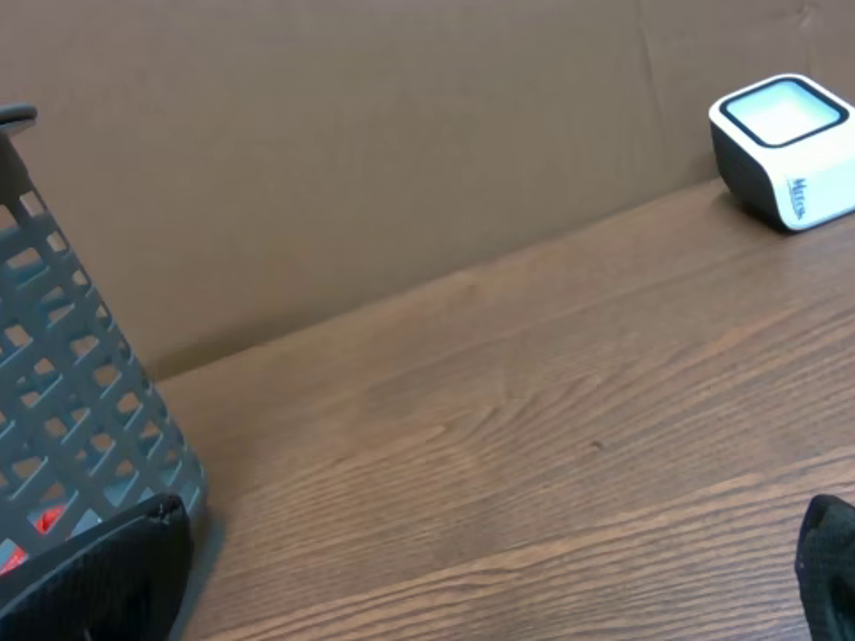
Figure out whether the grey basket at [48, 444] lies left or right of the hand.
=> Left
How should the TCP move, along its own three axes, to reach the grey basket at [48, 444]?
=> Left: 8.0 inches / down: 3.8 inches / forward: 5.7 inches
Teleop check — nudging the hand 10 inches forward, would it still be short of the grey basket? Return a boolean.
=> False
